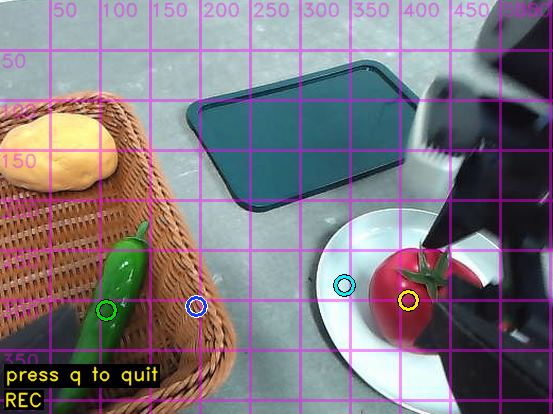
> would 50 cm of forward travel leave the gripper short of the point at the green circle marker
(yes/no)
No
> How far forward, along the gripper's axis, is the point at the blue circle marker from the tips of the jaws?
17.8 cm from the fingertips.
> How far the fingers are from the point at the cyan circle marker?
About 29.9 cm from the point at the cyan circle marker.
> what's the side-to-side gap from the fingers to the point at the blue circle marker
Something like 4.2 cm to the left.
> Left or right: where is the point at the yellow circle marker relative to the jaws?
Right, that's it.
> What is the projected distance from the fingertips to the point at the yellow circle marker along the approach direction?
19.4 cm forward.
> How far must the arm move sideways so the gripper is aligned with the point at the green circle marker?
Around 10.6 cm to the left.
